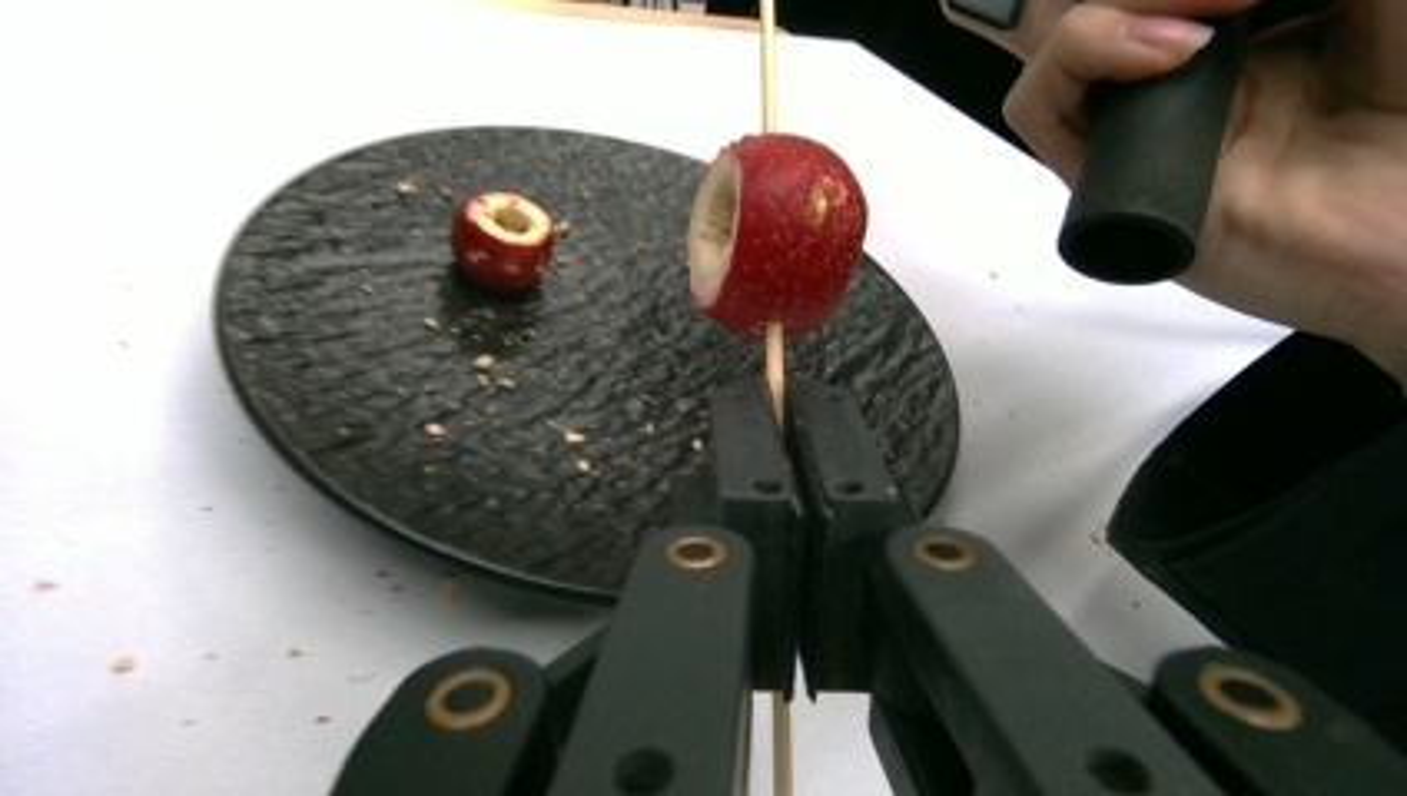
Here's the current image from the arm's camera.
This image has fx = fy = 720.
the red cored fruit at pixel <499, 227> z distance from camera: 0.22 m
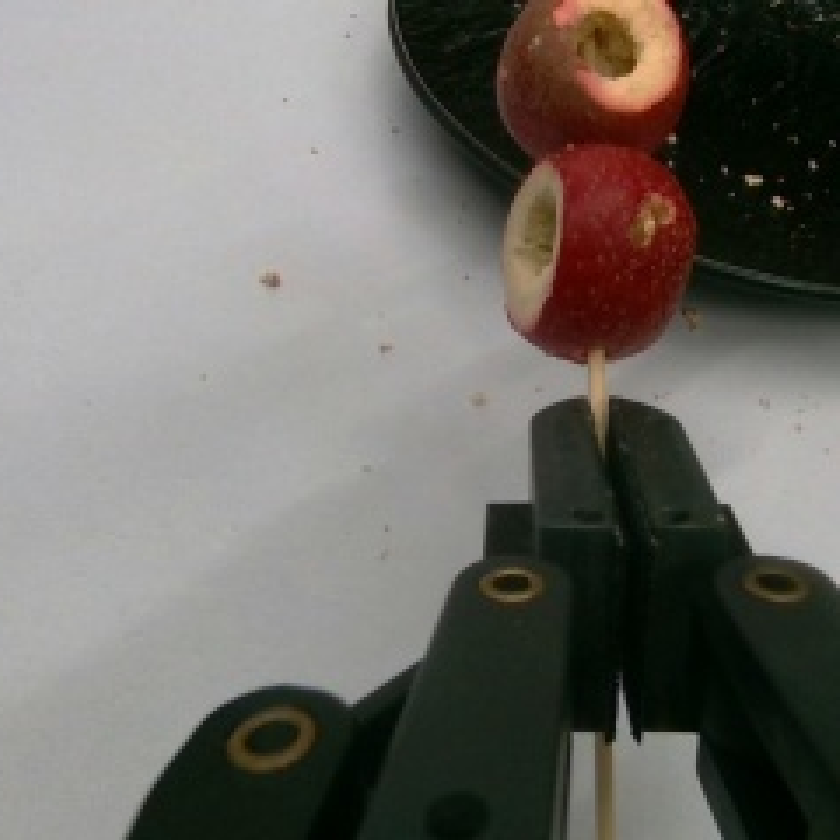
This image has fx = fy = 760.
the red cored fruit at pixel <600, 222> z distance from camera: 0.08 m
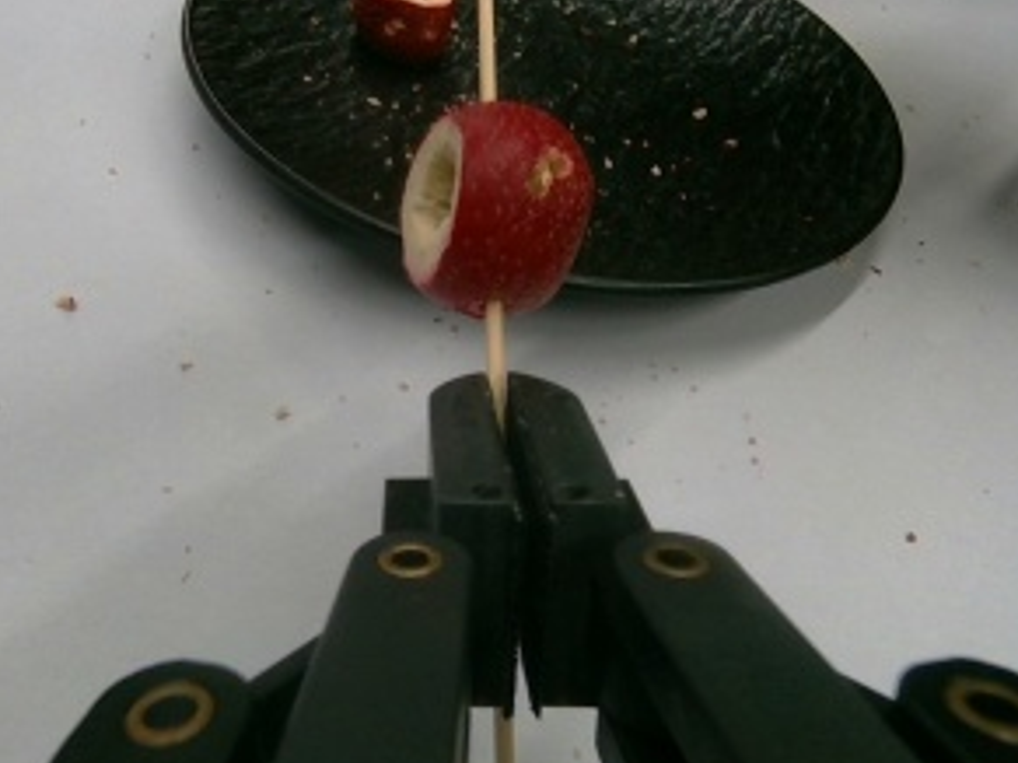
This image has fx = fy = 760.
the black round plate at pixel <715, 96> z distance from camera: 0.24 m
